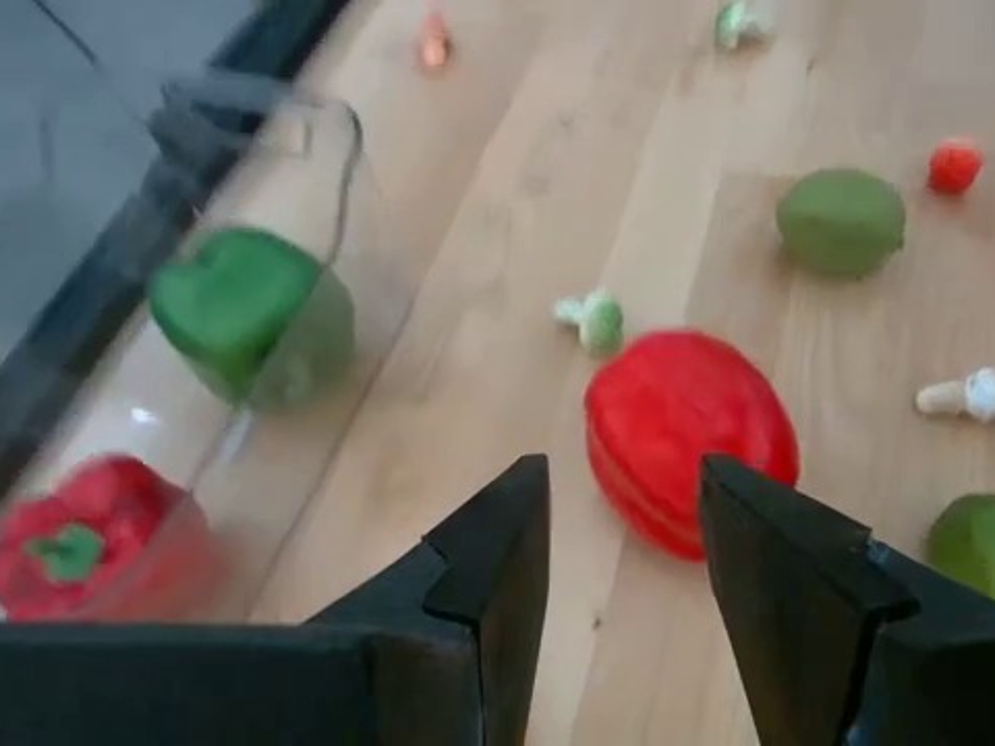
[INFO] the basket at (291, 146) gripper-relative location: 7.4 in left, then 2.0 in up, then 14.3 in forward
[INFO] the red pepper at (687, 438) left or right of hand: right
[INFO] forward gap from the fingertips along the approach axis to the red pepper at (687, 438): 4.7 in
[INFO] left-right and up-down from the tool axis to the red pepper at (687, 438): 1.3 in right, then 1.7 in down
